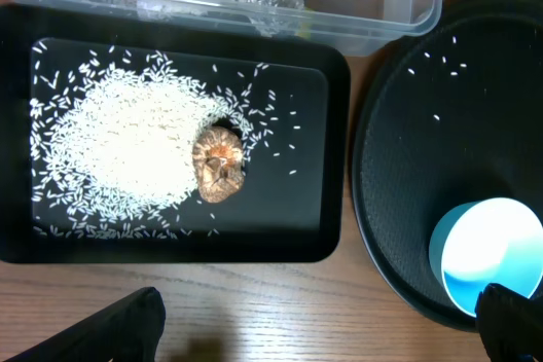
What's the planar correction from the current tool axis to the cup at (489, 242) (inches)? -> Right 7.2 inches; down 5.6 inches
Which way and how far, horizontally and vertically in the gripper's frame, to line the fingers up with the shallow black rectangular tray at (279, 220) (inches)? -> Left 1.6 inches; down 3.9 inches
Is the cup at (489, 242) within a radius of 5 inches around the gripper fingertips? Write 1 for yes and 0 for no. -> 0
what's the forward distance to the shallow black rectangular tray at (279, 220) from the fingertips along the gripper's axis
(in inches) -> Roughly 8.0 inches
